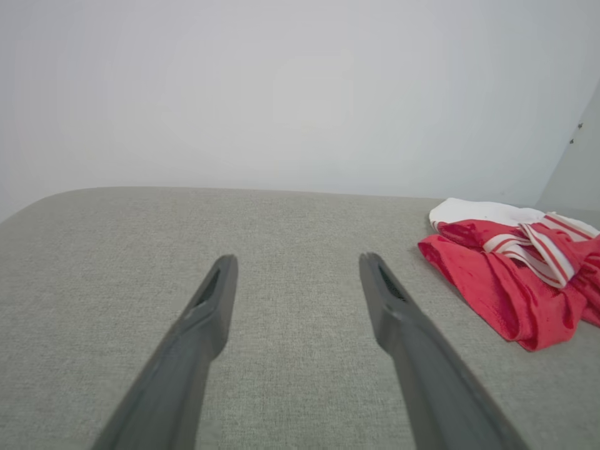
In this image, the depth of the garment @ (545, 275) is roughly 29.0 centimetres.
The estimated depth of pixel (123, 136) from the camera is 57.6 centimetres.
In terms of distance to the camera, between pixel (306, 52) and pixel (447, 119) the larger belongs to pixel (447, 119).
